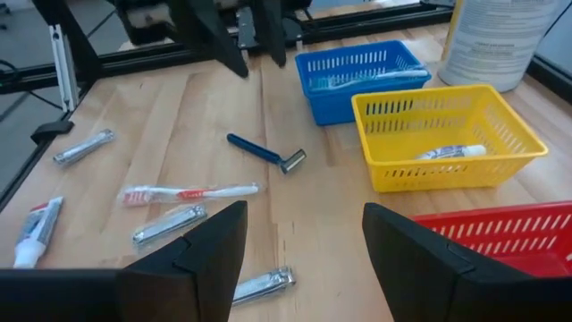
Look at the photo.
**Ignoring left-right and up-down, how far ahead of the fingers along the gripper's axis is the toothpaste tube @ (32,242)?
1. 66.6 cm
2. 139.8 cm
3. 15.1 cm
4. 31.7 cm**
3

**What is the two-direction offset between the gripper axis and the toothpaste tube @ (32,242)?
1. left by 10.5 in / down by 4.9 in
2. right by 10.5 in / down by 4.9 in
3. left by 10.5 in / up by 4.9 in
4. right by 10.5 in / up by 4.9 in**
1

